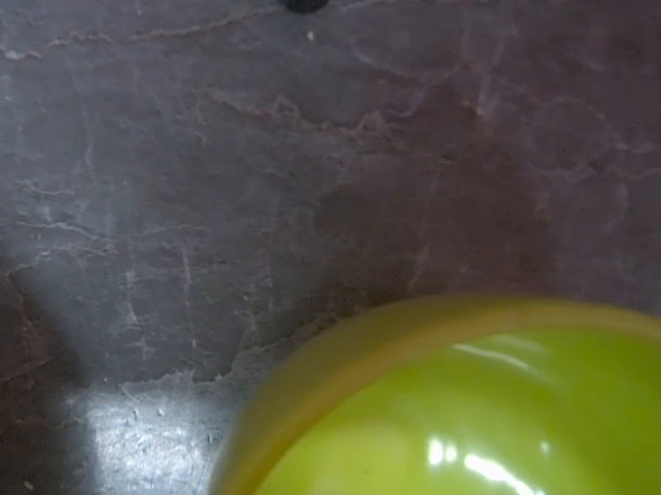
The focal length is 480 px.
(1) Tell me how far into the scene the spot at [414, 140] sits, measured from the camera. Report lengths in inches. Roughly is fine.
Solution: Roughly 5in.
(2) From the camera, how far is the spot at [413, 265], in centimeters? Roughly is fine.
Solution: Maybe 14cm.
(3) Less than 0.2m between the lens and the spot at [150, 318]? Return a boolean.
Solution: True
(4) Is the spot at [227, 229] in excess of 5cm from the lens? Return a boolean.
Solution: True
